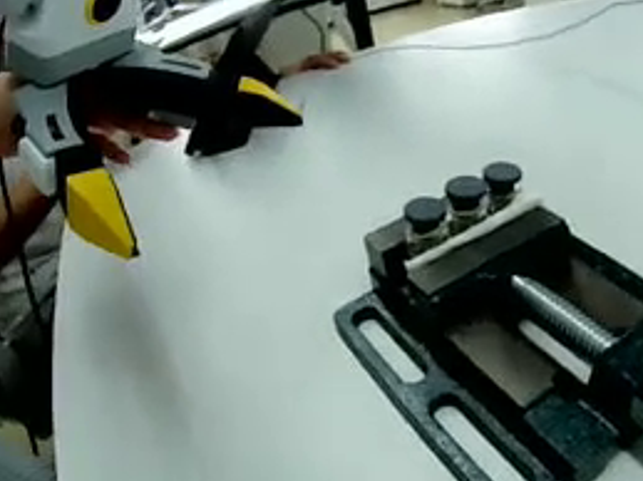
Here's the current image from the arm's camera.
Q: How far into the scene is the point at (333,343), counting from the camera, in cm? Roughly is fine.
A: 27 centimeters
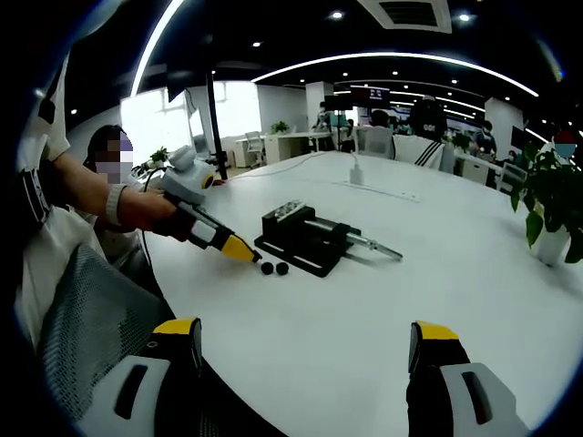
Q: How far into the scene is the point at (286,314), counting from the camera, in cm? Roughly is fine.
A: 21 centimeters
